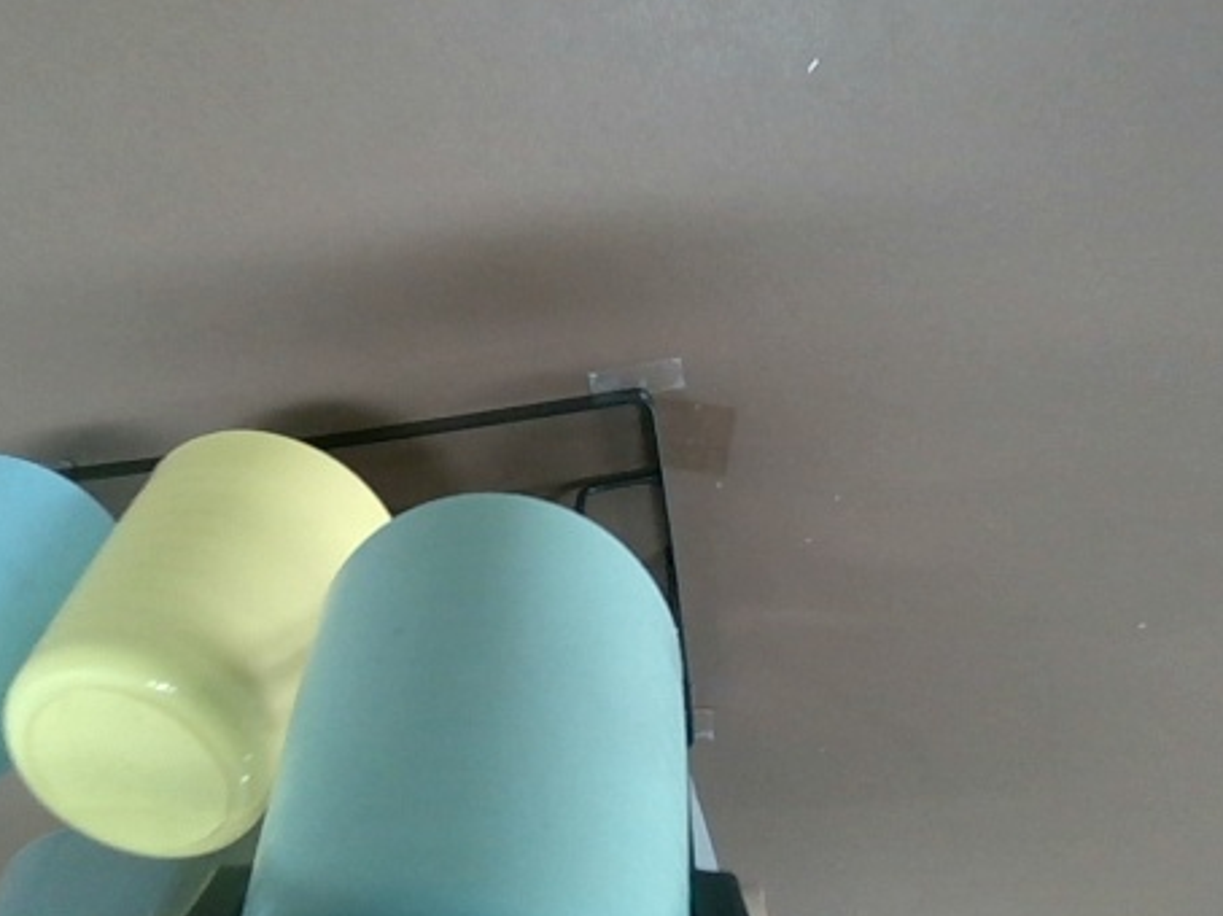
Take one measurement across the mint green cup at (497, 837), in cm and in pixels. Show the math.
Actual size ≈ 5.7 cm
Edge pixels: (259, 837), (688, 837)
Size in the image = 688 - 259 = 429 px
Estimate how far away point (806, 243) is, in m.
0.32
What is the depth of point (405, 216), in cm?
32.4
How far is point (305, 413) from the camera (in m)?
0.35
